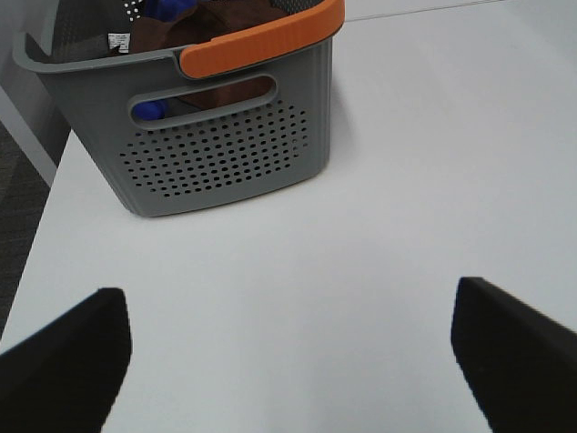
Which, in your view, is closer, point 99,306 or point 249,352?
point 99,306

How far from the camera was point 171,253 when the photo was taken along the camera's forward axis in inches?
17.52

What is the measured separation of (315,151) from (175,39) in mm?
213

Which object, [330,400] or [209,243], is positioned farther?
[209,243]

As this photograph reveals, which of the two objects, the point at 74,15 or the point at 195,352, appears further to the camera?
the point at 74,15

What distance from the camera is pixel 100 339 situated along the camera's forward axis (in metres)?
0.104

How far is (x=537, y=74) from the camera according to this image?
1.864 feet

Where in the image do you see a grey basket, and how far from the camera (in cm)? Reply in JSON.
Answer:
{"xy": [225, 152], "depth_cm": 41.2}

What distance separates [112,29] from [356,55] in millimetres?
344

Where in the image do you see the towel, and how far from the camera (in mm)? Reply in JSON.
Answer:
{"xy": [225, 25], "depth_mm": 525}

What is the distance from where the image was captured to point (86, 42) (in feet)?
1.698

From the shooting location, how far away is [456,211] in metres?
0.446

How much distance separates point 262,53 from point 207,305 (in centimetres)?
22.1

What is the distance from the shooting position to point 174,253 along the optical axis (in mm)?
445

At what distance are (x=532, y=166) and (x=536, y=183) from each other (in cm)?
2.5

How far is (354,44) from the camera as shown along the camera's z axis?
25.61 inches

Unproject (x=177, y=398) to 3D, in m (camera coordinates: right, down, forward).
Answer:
(-0.087, 0.141, 0.358)

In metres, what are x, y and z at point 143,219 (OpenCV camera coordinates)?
(-0.153, 0.003, 0.475)

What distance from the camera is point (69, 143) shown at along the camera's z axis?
1.853 ft
